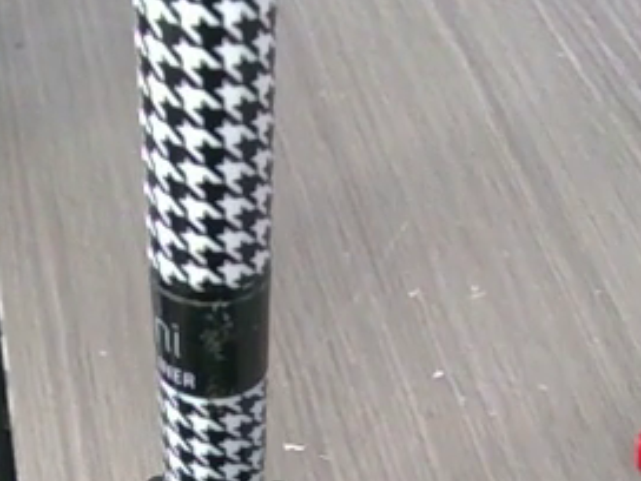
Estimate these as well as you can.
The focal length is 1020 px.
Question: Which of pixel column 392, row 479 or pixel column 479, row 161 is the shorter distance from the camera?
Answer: The closer one is pixel column 392, row 479.

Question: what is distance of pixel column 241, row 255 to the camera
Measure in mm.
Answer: Roughly 77 millimetres from the viewpoint.

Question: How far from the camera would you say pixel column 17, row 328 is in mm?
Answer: Depth: 436 millimetres.

